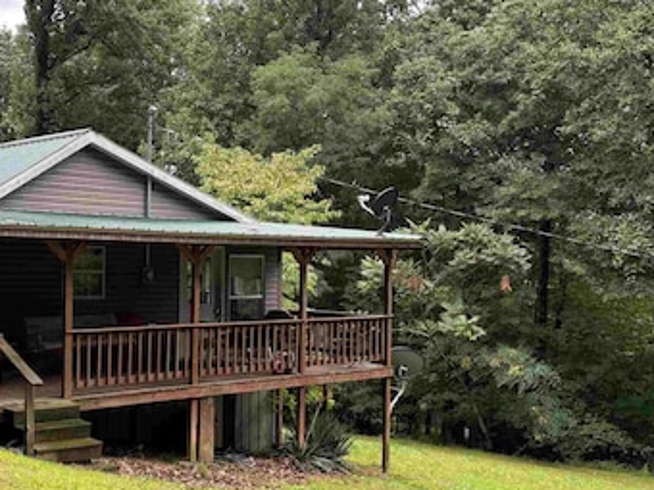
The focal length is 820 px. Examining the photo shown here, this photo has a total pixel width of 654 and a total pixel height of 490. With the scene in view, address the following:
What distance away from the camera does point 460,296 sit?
74.5 ft

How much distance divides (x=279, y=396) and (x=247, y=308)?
107 inches

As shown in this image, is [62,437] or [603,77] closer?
[62,437]

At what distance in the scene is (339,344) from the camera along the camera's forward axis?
14.4 m

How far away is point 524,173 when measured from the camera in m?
22.9

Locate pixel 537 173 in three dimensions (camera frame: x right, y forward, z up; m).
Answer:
(5.64, 23.02, 1.88)

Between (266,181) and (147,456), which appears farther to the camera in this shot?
(266,181)

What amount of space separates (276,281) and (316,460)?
4410mm

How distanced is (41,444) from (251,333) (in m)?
4.36

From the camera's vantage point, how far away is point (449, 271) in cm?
2265

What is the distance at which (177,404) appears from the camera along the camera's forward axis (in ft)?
44.5

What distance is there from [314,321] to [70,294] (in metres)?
4.85

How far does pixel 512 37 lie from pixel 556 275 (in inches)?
283

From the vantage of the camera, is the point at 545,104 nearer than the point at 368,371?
No

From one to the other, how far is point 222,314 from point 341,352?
268cm

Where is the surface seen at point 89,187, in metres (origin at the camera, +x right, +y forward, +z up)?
(-4.07, 13.91, 0.99)

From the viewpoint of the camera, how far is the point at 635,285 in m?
20.4

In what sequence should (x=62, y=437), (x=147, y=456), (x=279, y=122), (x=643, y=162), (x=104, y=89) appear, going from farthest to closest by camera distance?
(x=104, y=89)
(x=279, y=122)
(x=643, y=162)
(x=147, y=456)
(x=62, y=437)

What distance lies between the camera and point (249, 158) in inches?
899

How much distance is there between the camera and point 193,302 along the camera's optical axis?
38.6 feet

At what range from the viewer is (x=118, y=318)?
14.0m

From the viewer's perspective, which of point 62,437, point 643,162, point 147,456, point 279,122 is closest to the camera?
point 62,437

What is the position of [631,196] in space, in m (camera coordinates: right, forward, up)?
(7.22, 20.45, 1.10)
